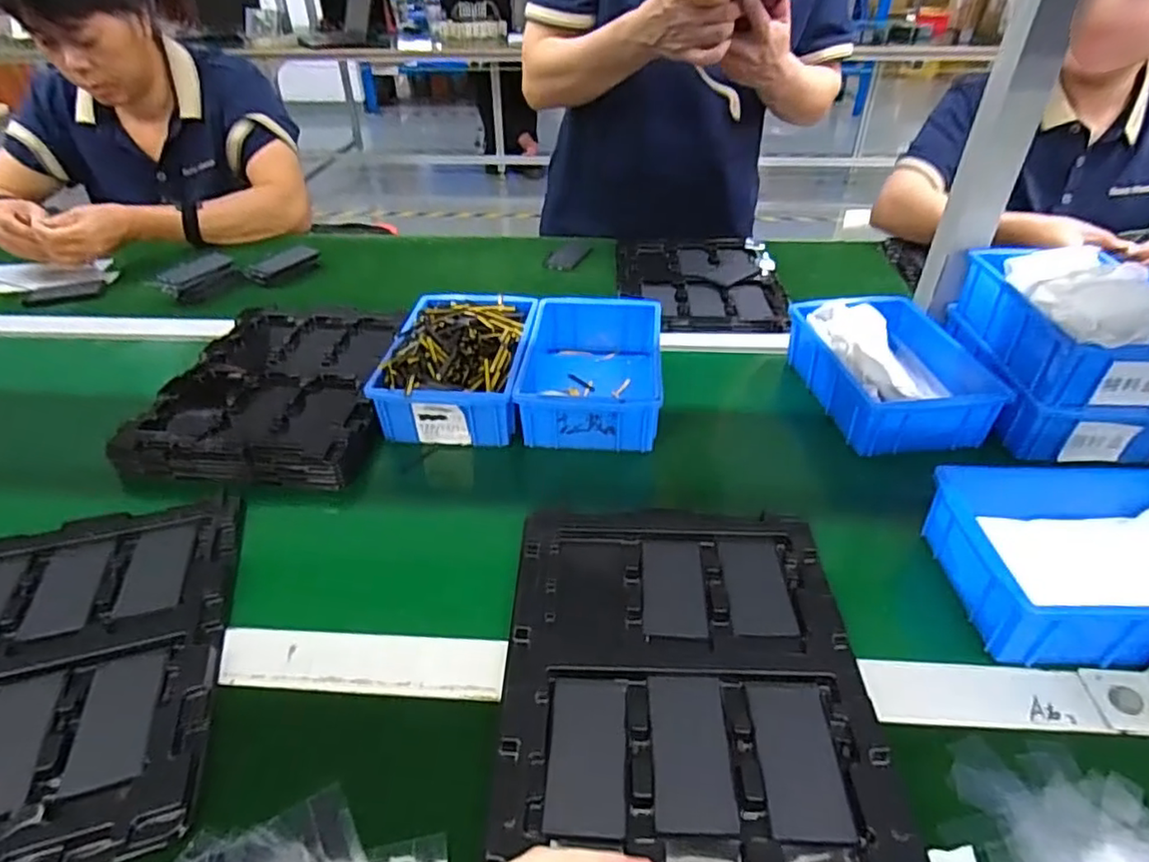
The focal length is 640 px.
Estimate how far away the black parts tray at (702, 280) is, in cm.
89.8
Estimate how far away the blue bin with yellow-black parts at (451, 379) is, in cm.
66.4
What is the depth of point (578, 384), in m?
0.638
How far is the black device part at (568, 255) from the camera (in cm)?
96.5
